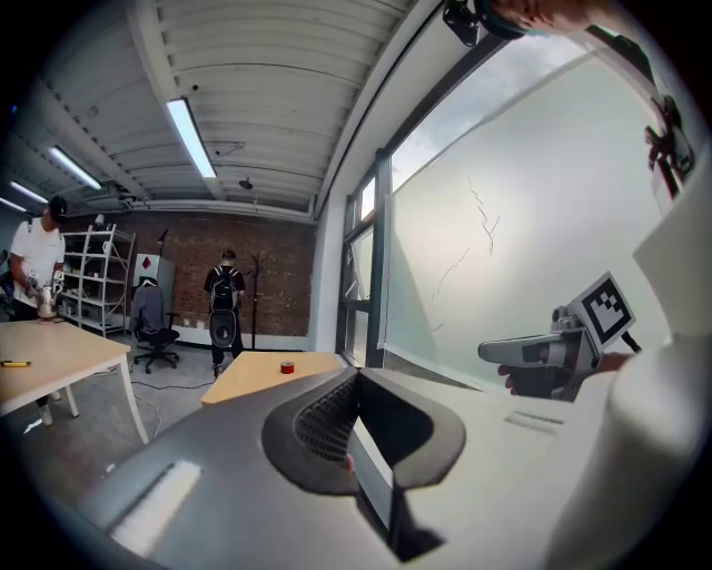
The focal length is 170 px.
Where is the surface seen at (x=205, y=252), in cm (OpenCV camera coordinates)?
(-277.1, -58.0, 246.0)

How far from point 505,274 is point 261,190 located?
3533 mm

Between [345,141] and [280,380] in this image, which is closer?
[280,380]

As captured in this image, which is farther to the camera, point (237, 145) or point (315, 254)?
point (315, 254)

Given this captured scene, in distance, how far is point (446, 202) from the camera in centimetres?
80.1

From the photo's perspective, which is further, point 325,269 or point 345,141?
point 325,269

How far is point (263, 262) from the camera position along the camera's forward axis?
2.881 m

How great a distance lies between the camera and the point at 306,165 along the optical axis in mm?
2041

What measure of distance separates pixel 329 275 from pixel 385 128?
173.0 cm

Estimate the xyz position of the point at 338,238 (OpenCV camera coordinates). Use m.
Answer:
(-0.223, -0.610, 2.230)

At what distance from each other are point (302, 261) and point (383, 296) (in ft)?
7.613

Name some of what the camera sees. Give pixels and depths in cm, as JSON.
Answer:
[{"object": "table", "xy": [249, 380], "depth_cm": 62.2}]

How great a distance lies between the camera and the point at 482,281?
609 millimetres

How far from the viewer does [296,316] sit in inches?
120.63

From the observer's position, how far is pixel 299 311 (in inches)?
121.76

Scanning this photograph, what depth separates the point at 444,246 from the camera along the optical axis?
2.673 feet

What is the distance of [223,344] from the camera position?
175.4cm

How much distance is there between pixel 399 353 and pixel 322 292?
1304 mm
